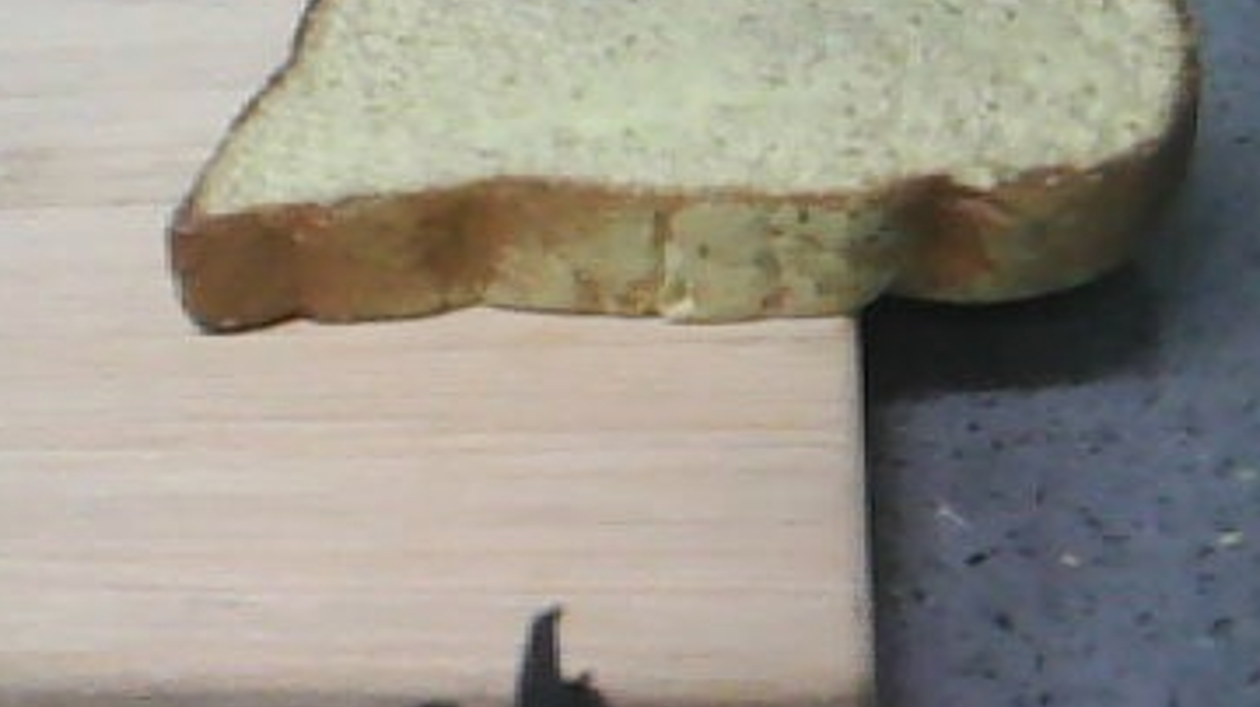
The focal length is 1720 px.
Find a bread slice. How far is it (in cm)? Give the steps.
Pixel: (722, 110)
Edge pixels: (241, 119), (1196, 105)
Size in pixels = √((1196 - 241)² + (119 - 105)²) = 955 px
Real size ≈ 13.8 cm
Depth = focal length × real size / size in pixels = 1720 × 13.8 / 955 = 24.9 cm
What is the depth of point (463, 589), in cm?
19.6
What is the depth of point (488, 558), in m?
0.199
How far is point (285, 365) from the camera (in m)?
0.241
